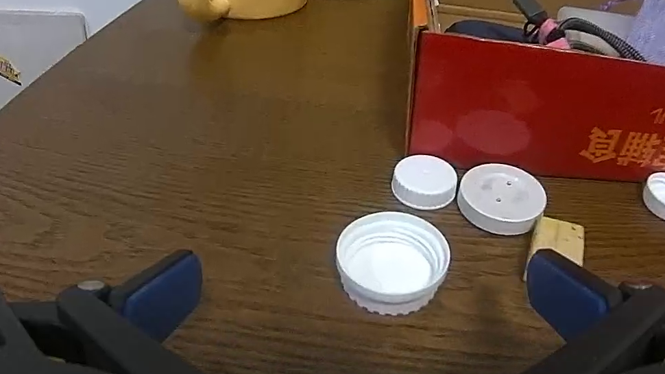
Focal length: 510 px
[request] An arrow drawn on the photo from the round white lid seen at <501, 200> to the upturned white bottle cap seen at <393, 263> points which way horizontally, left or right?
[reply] left
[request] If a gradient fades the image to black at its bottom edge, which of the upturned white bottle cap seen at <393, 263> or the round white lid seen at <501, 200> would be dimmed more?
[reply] the upturned white bottle cap
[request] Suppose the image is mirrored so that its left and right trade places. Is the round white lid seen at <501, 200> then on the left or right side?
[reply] left
